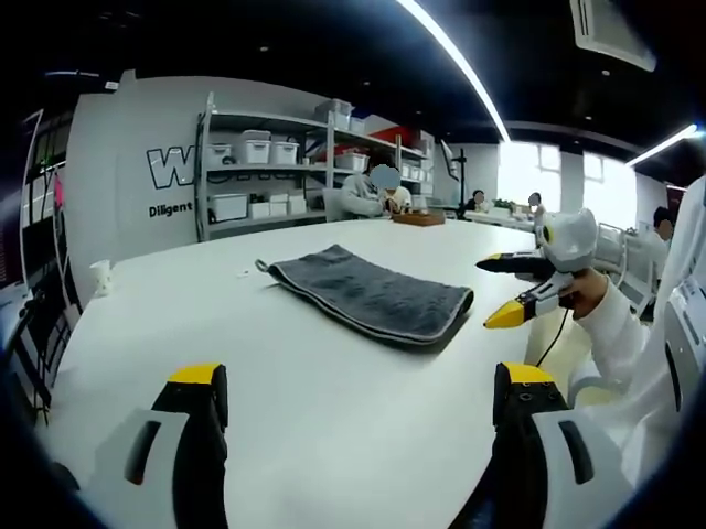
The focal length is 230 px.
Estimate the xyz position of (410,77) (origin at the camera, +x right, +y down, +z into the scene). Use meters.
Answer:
(0.838, -2.932, 2.724)

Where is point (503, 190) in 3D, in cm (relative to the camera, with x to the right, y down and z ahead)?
(381.6, -195.6, 502.8)

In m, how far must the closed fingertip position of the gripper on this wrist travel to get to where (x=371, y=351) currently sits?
0.168

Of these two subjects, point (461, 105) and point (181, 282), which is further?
point (461, 105)

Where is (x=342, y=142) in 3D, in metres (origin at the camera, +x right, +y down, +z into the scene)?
(-0.235, -1.934, 3.345)

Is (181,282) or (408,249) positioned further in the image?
(408,249)

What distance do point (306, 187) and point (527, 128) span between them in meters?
5.281

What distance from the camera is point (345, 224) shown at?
144.0 centimetres

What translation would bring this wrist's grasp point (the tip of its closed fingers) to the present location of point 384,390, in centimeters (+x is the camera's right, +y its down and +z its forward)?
(3.0, 7.8, 9.0)

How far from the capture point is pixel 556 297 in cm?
20.3

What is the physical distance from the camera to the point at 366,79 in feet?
8.610

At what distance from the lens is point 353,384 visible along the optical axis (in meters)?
0.224

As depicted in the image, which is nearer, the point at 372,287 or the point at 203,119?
the point at 372,287

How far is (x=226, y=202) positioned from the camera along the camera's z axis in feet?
6.753

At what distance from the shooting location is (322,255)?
0.544 m

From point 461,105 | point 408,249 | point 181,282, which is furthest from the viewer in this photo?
point 461,105

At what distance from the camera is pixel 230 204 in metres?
2.096

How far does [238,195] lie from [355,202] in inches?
52.24

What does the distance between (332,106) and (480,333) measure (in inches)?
124.35

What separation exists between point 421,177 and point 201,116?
4.062 metres

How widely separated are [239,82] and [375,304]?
3.251 meters

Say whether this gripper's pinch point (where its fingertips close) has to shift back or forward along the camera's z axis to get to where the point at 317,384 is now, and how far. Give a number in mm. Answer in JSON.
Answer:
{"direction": "forward", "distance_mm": 98}

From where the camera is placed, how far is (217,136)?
2.014 meters

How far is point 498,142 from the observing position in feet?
15.339

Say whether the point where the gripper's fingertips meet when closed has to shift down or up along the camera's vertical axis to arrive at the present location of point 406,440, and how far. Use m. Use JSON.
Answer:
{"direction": "down", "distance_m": 0.097}

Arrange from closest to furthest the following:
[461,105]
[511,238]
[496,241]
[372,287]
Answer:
[372,287] → [496,241] → [511,238] → [461,105]

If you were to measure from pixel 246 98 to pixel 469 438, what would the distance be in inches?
132.43
